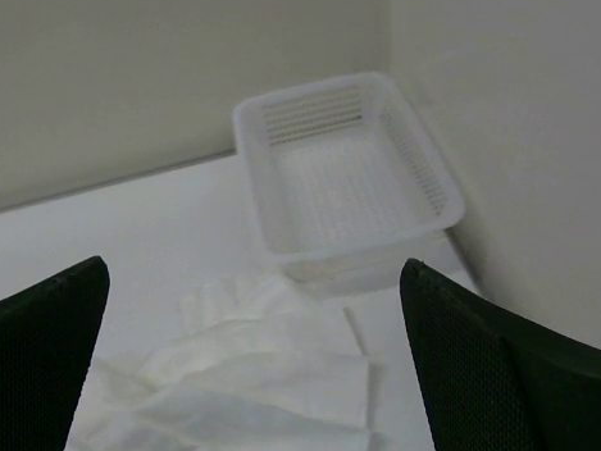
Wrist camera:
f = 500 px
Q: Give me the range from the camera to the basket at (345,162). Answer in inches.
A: I'd estimate 32.8 inches.
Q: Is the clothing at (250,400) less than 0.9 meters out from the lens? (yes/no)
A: yes
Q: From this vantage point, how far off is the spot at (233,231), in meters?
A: Depth: 0.774 meters.
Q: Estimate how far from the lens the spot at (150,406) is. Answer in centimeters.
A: Estimated at 51.4 centimeters.
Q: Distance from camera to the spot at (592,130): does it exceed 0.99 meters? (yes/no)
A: no
